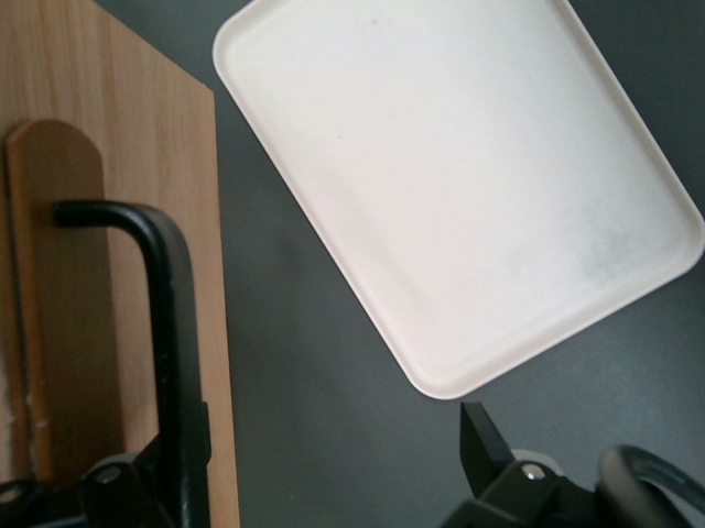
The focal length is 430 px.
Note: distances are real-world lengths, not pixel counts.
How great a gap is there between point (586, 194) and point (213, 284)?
0.300 m

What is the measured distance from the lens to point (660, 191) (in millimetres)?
341

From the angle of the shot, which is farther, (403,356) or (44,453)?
(403,356)

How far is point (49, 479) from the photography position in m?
0.107

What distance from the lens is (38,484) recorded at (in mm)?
97

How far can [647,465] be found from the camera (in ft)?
0.354

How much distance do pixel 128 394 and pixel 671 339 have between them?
399mm

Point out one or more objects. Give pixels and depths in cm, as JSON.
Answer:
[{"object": "handle", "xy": [166, 330], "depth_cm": 11.1}]

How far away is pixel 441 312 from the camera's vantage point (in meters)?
0.370

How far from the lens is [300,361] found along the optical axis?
391mm

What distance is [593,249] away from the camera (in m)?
0.351

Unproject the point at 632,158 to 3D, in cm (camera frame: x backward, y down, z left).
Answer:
(-34.1, -8.6, -22.3)

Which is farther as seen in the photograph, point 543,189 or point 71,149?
point 543,189

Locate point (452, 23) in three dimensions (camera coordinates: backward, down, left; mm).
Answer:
(-348, -200, -78)

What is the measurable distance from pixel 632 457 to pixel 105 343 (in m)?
0.152

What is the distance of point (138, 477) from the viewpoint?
0.099 metres

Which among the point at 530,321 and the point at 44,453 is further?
the point at 530,321

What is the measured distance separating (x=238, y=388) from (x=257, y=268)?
11.7 cm
